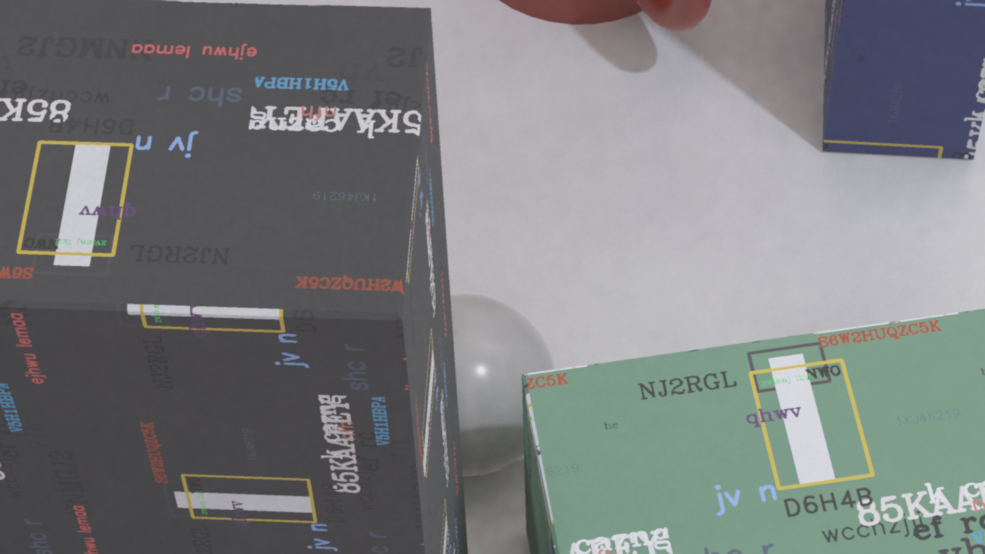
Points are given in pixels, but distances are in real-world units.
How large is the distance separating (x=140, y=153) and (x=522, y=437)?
0.667 feet

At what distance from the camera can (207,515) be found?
0.439 m

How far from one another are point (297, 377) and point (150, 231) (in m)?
0.032

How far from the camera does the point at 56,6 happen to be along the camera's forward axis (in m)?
0.420

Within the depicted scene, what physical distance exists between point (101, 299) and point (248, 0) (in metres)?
0.318

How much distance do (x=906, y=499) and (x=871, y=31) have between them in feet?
0.466

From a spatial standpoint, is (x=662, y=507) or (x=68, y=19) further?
(x=662, y=507)

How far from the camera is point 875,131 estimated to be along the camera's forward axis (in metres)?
0.653

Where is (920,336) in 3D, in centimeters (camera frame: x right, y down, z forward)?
(9.1, 1.3, 54.7)

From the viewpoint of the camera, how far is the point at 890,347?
54.5 cm

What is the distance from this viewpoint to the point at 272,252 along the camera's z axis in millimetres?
392

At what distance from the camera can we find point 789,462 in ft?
1.739

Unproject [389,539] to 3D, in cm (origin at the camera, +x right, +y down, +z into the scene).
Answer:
(-1.8, 4.5, 44.3)

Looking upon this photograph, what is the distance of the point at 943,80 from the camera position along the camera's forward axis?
63.3cm

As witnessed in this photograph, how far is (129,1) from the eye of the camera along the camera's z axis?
16.54 inches

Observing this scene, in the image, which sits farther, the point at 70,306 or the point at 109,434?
the point at 109,434

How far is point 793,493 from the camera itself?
1.726 ft

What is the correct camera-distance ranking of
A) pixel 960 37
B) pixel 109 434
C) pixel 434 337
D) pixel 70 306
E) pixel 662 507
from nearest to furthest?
pixel 70 306, pixel 109 434, pixel 434 337, pixel 662 507, pixel 960 37

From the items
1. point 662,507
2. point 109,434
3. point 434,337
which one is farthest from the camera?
point 662,507

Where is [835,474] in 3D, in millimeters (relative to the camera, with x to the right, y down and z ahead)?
(70, 41, 528)

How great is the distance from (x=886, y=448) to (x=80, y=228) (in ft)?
0.667

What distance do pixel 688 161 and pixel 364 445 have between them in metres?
0.262

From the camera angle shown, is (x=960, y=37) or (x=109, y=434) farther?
(x=960, y=37)
